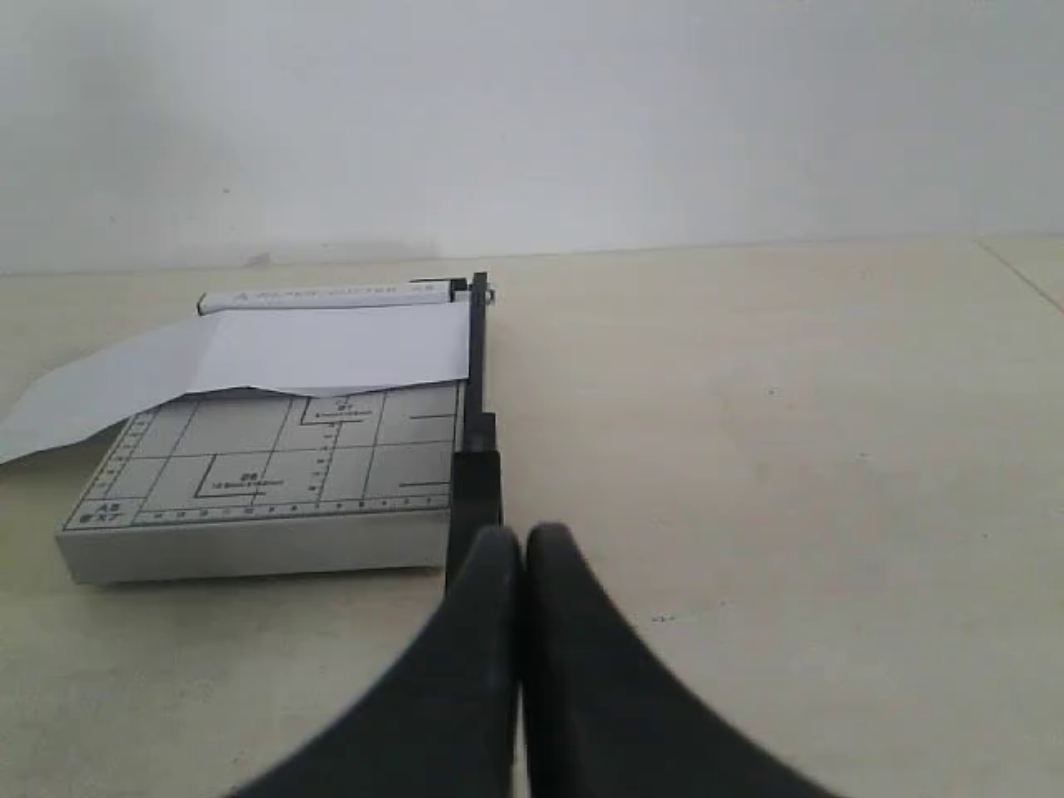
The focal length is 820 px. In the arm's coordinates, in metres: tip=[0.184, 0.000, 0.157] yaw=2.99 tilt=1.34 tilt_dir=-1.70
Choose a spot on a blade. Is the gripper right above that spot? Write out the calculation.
Blade: pixel (477, 401)
Where the gripper would land: below the picture
Offset right in the picture ≈ -0.032 m
Offset up in the picture ≈ 0.276 m
Picture right, in the arm's axes = (cos(yaw), sin(yaw)) = (cos(2.99), sin(2.99)) = (-0.989, 0.151)
Picture up, in the arm's axes = (-sin(yaw), cos(yaw)) = (-0.151, -0.989)
Move = offset right × picture right + offset up × picture up = -0.032 × (-0.989, 0.151) + 0.276 × (-0.151, -0.989) = (-0.010, -0.278) m
Goal = tip + move = (0.184, 0.000) + (-0.010, -0.278) = (0.174, -0.278) m
Length of the move = √((-0.010)² + (-0.278)²) = 0.278 m
Lined up (within 0.02 m)? 0.278 ≥ 0.02, so no
